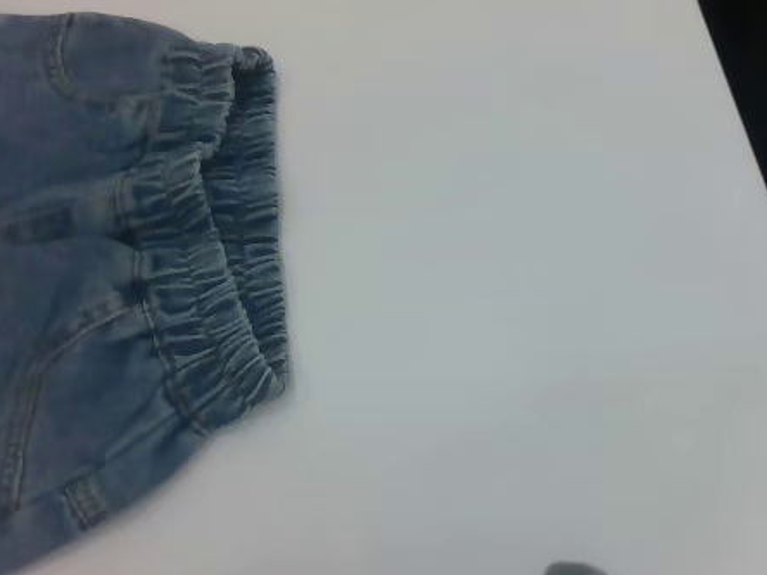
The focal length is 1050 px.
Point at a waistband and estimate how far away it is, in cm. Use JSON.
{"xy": [199, 206], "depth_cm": 54.3}
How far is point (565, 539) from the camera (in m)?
0.45
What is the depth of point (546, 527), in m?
0.45
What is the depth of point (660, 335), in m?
0.50
